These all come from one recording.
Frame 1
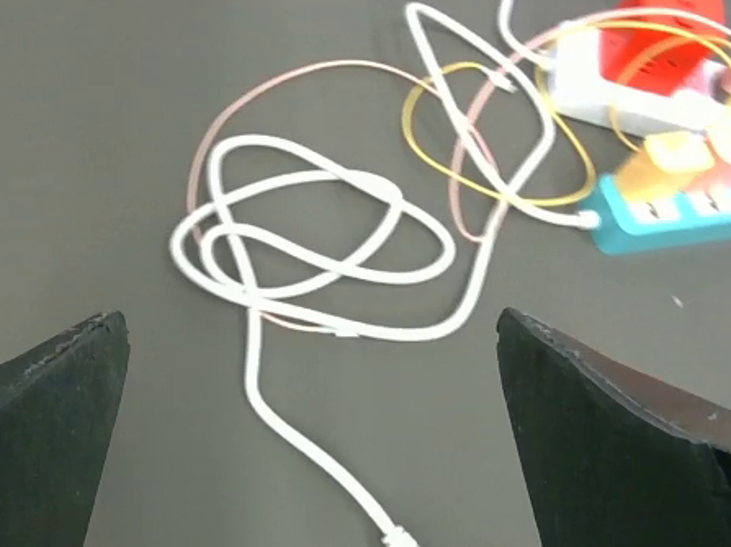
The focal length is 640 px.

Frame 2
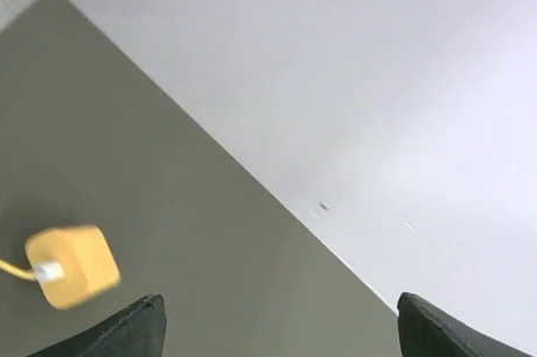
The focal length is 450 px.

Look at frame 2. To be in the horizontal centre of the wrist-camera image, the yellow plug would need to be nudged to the right.
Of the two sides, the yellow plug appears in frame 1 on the right.
